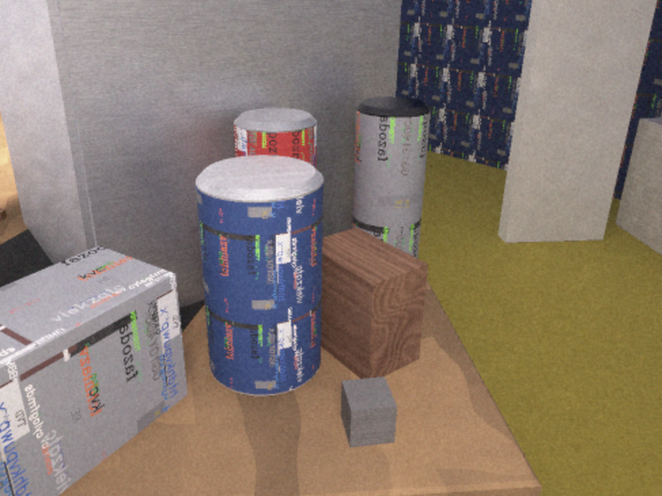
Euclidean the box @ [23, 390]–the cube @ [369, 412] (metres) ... 0.152
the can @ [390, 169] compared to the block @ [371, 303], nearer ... block
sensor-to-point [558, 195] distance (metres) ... 2.279
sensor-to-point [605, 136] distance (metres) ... 2.193
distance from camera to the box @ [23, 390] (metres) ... 0.223
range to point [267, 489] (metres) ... 0.260
